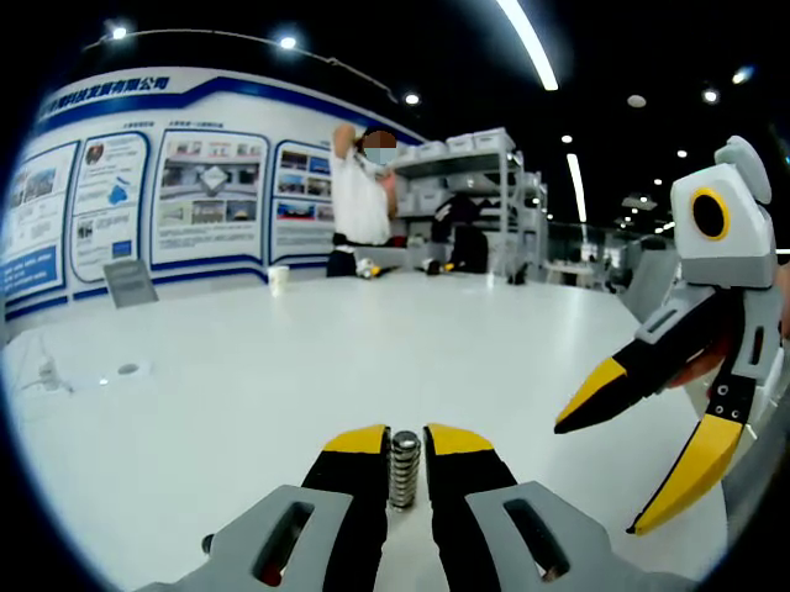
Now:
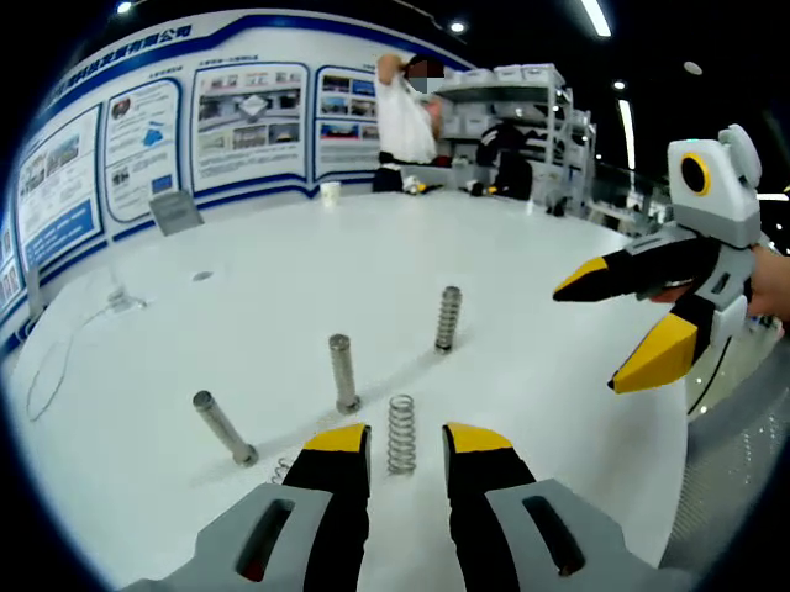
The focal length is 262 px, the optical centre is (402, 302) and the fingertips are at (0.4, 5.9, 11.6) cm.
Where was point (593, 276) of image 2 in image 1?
[607, 388]
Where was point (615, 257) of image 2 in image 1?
[629, 352]
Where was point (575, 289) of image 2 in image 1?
[586, 409]
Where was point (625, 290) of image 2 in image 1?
[645, 393]
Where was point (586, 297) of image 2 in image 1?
[599, 416]
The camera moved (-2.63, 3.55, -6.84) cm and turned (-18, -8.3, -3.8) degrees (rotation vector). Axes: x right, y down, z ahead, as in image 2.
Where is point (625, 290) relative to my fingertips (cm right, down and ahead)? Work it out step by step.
In image 1: (645, 393)
Lens distortion: too large to triangulate
Depth ≈ 14.7 cm
Right of the camera ≈ 17.1 cm
Down from the camera ≈ -0.9 cm
Offset = (right, down, depth) - fingertips = (17.1, -0.9, 14.7) - (0.4, 5.9, 11.6) = (16.7, -6.8, 3.1) cm
Would closing now pinch that exact spot? no
